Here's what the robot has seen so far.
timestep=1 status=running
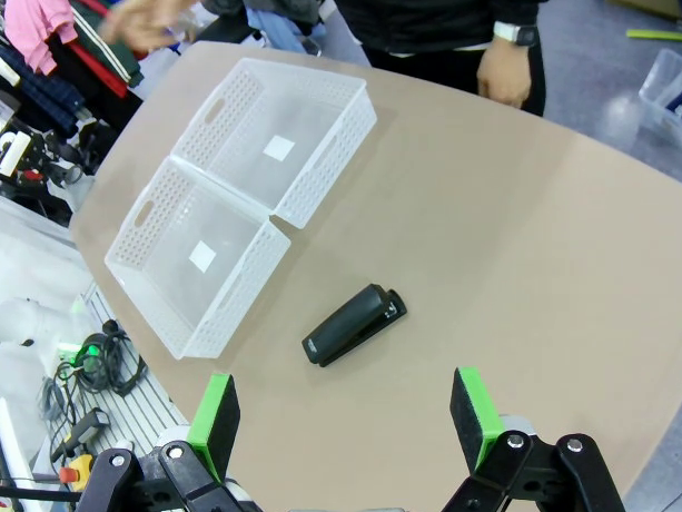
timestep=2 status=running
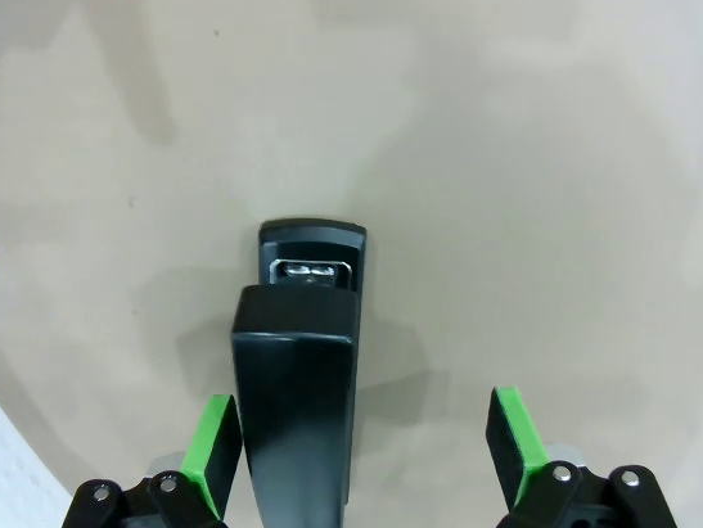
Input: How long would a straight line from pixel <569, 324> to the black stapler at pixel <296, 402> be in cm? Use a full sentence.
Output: The distance from pixel <569, 324> to the black stapler at pixel <296, 402> is 10.6 cm.
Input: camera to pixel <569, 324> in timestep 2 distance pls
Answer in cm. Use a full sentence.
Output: From where the picture was taken, pixel <569, 324> in timestep 2 is about 15.7 cm away.
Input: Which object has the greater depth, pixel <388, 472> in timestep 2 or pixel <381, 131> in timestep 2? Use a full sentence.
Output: Of the two, pixel <388, 472> in timestep 2 and pixel <381, 131> in timestep 2, the farther is pixel <388, 472> in timestep 2.
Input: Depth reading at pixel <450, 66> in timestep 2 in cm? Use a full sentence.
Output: The distance between the lens and pixel <450, 66> in timestep 2 is 12.7 cm.
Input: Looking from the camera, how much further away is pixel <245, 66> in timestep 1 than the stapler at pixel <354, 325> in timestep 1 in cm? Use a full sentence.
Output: The depth of pixel <245, 66> in timestep 1 exceeds that of the stapler at pixel <354, 325> in timestep 1 by 22.4 cm.
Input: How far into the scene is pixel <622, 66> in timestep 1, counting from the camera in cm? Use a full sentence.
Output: Pixel <622, 66> in timestep 1 sits 131.2 cm from the camera.
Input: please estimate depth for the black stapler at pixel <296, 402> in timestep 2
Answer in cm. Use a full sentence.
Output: Relative to the camera, the black stapler at pixel <296, 402> in timestep 2 sits at a depth of 10.7 cm.
